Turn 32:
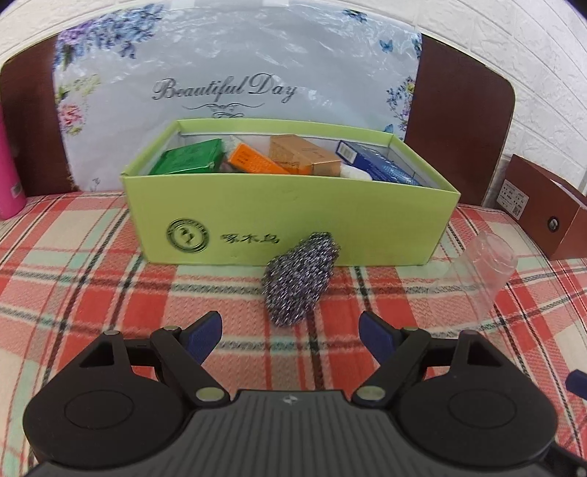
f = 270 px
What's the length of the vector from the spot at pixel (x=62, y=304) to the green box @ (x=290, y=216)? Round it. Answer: Around 21 cm
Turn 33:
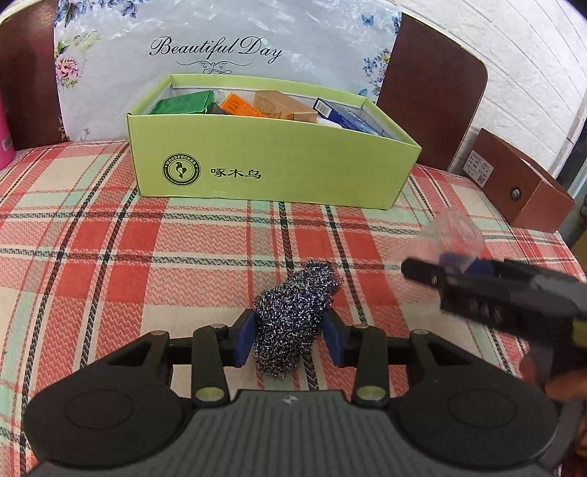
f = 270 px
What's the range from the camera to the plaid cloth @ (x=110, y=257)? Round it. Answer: Around 19 cm
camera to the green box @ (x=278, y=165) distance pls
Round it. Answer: Around 24 cm
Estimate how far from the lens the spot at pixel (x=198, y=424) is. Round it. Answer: Around 5 cm
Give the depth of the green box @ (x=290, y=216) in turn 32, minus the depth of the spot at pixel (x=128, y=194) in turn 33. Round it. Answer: -4 cm
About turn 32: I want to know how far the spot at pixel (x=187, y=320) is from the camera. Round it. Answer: Around 19 cm
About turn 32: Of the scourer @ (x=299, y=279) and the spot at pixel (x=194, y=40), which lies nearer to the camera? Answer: The scourer @ (x=299, y=279)
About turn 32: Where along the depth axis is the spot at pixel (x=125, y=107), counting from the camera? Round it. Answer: Around 26 cm
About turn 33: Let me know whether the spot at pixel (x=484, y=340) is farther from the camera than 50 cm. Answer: No
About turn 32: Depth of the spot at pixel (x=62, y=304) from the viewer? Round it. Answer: Around 17 cm
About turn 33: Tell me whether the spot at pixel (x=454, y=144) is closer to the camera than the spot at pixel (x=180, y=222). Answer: No
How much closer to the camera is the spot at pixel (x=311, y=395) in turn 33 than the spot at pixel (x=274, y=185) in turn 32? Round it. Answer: 12 cm
